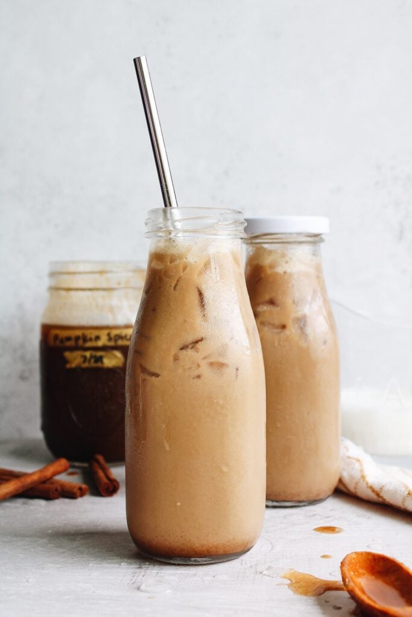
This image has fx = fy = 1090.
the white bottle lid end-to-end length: 4.6 cm
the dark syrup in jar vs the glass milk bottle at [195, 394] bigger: the glass milk bottle
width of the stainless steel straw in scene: 0.6 cm
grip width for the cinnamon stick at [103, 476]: 1.1 cm
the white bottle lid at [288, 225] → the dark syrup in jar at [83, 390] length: 20.8 cm
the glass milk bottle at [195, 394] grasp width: 6.6 cm
